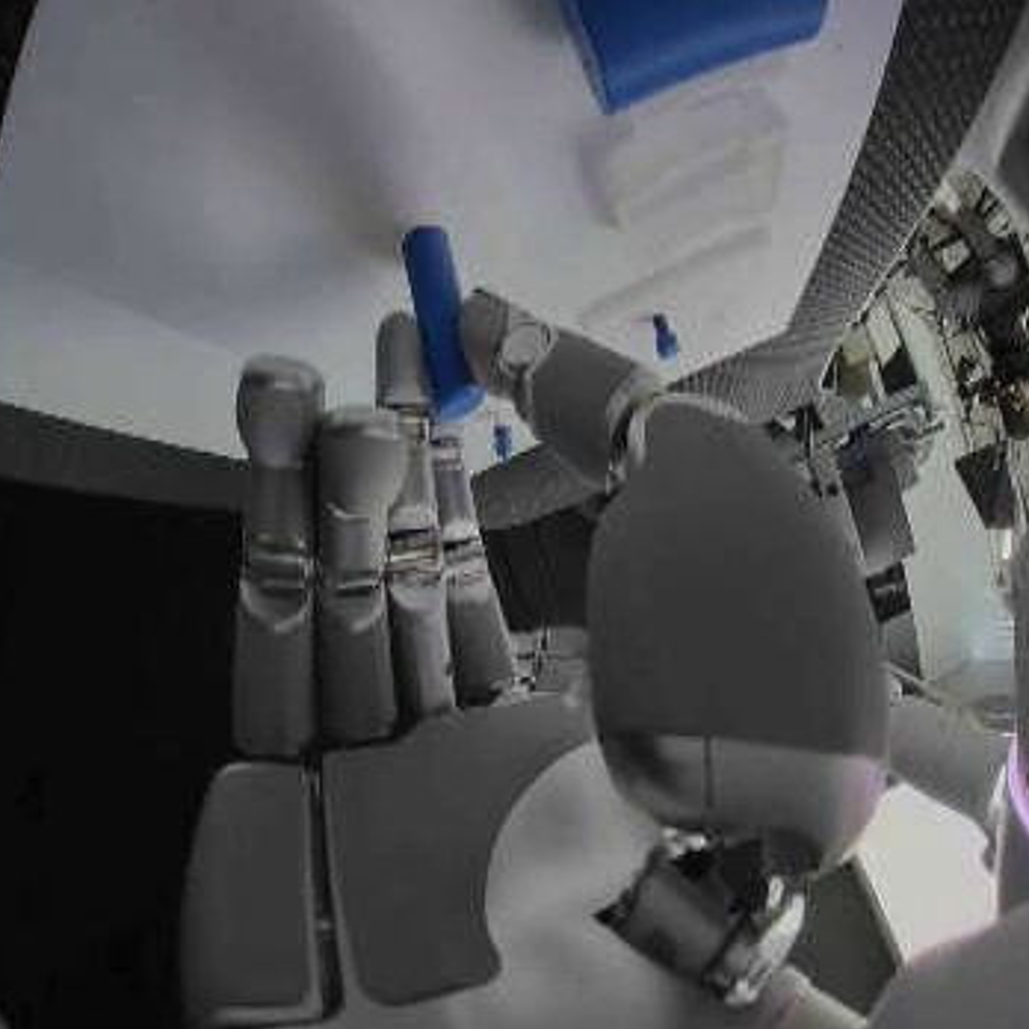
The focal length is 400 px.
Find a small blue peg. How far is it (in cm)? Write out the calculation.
Location: (439, 320)
Opposite edges: (418, 226), (462, 416)
Apparent span = √((462 - 418)² + (416 - 226)²) = 195 px
Actual span ≈ 5.6 cm
Distance = focal length × actual span / apparent span = 400 × 5.6 / 195 = 11.5 cm
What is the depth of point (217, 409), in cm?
17.3
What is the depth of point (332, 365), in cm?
17.7
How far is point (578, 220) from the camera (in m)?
0.148
